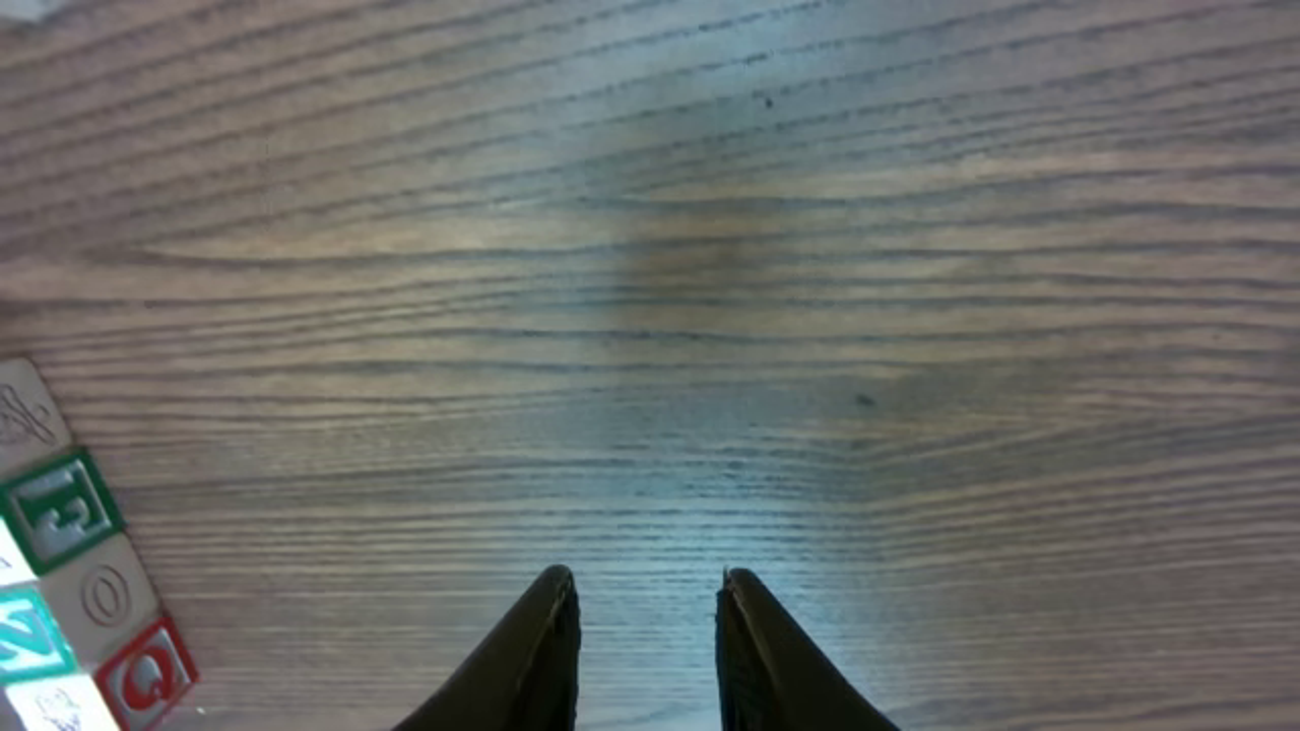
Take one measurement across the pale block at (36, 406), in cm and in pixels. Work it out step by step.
Actual span: about 2.9 cm
Opposite edges: (36, 368), (36, 463)
Span in the image = 463 - 368 = 95 px
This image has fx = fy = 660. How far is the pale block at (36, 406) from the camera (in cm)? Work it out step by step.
Distance = focal length * actual span / span in the image = 660 * 2.9 / 95 = 20.1 cm
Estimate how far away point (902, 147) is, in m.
0.161
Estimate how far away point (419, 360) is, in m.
0.188
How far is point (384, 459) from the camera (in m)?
0.198
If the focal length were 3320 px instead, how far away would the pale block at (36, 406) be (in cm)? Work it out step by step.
Distance = focal length * actual span / span in the image = 3320 * 2.9 / 95 = 101.3 cm
